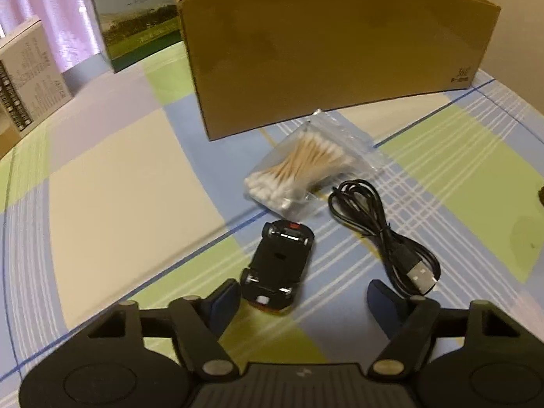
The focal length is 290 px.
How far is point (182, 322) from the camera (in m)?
0.082
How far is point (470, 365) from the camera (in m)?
0.055
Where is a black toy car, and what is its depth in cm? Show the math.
Position in the image: (277, 264)
Endpoints: (253, 255), (304, 276)
Apparent size = √((304 - 253)² + (276 - 255)²) = 55 px
Actual size ≈ 3.2 cm
Depth = focal length · actual size / apparent size = 290 · 3.2 / 55 = 16.9 cm
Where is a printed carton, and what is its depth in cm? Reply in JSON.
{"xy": [133, 15], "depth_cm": 27.0}
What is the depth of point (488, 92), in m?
0.330
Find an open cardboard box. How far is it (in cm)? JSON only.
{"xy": [331, 55], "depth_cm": 21.3}
